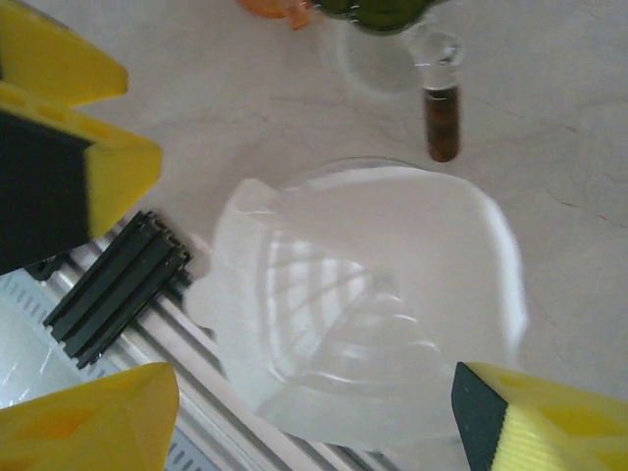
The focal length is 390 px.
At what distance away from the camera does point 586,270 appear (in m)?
0.278

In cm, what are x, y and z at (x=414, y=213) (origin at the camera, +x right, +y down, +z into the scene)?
(3.9, -0.9, 14.4)

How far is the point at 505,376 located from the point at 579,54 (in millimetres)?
294

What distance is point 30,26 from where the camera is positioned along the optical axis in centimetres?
17.8

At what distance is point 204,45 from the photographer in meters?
0.340

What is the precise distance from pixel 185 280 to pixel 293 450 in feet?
0.585

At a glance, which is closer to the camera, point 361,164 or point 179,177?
point 361,164

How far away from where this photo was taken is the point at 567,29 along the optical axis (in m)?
0.275

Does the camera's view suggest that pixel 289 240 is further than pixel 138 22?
No

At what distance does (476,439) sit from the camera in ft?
0.269

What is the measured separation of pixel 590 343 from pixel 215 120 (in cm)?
34.6

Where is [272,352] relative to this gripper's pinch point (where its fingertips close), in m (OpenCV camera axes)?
(-0.016, 0.012, 0.062)

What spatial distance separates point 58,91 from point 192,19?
0.618ft

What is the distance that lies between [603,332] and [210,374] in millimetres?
317

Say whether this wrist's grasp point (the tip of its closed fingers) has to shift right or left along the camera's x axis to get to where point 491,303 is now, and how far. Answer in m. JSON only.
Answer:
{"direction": "right", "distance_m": 0.059}

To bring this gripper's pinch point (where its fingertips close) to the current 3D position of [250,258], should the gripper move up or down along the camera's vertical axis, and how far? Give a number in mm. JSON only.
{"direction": "up", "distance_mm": 27}

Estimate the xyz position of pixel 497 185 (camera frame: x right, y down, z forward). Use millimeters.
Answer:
(142, -39, 290)

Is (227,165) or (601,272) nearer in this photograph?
(601,272)

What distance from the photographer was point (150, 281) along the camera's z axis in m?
0.341

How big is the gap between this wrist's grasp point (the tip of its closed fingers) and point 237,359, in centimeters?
6.1

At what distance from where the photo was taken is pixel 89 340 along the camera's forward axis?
0.353 m

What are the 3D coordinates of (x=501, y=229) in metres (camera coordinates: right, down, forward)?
(0.060, -0.002, 0.120)

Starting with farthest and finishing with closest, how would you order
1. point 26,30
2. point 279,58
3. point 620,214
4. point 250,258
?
point 279,58 > point 620,214 > point 26,30 > point 250,258

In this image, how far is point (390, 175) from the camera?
12.7 cm

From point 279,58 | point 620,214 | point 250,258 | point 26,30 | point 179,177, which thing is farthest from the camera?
point 179,177

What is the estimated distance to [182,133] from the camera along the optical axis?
1.143 ft

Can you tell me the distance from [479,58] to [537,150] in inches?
3.23
